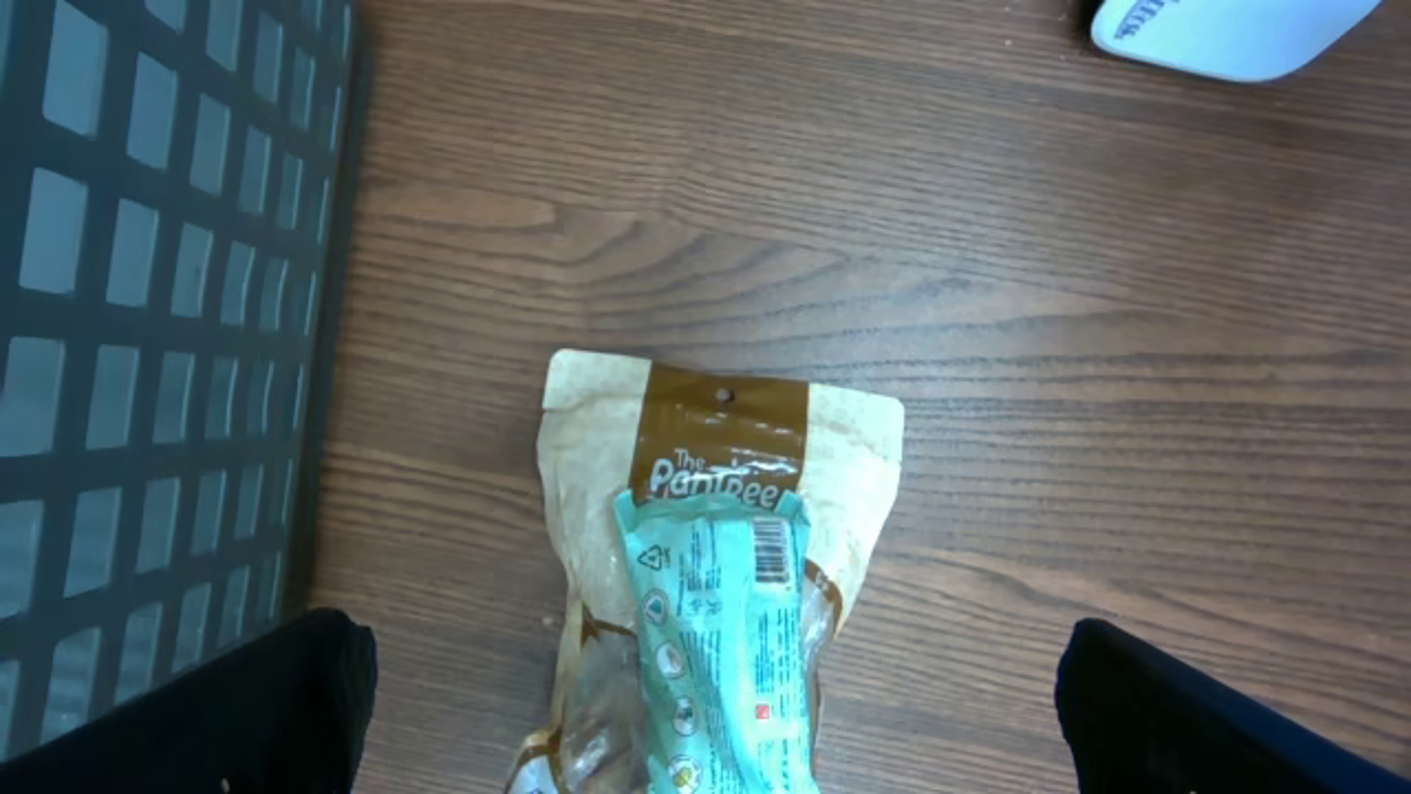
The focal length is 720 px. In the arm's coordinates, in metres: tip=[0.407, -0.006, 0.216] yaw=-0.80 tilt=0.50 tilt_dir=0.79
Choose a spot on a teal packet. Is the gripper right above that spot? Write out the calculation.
Teal packet: pixel (713, 548)
Spot straight below the gripper: (708, 505)
Error right in the image ≈ 0.002 m
Error up in the image ≈ -0.015 m
Image right, in the arm's axes = (cos(yaw), sin(yaw)) = (cos(-0.80), sin(-0.80)) = (0.697, -0.717)
Image up, in the arm's axes = (-sin(yaw), cos(yaw)) = (0.717, 0.697)
Move = error right * image right + error up * image up = 0.002 * (0.697, -0.717) + (-0.015) * (0.717, 0.697) = (-0.009, -0.012) m
New position = tip + move = (0.407, -0.006) + (-0.009, -0.012) = (0.398, -0.018) m
Distance to move = sqrt((-0.009)^2 + (-0.012)^2) = 0.015 m
Lined up (within 0.02 m)? 0.015 < 0.02, so yes
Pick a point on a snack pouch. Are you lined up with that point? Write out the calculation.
Snack pouch: pixel (733, 453)
Spot straight below the gripper: (708, 505)
Error right in the image ≈ 0.010 m
Error up in the image ≈ 0.020 m
Image right, in the arm's axes = (cos(yaw), sin(yaw)) = (cos(-0.80), sin(-0.80)) = (0.697, -0.717)
Image up, in the arm's axes = (-sin(yaw), cos(yaw)) = (0.717, 0.697)
Move = error right * image right + error up * image up = 0.010 * (0.697, -0.717) + 0.020 * (0.717, 0.697) = (0.021, 0.007) m
New position = tip + move = (0.407, -0.006) + (0.021, 0.007) = (0.428, 0.001) m
Distance to move = sqrt(0.021^2 + 0.007^2) = 0.022 m
Lined up (within 0.02 m)? 0.022 >= 0.02, so no
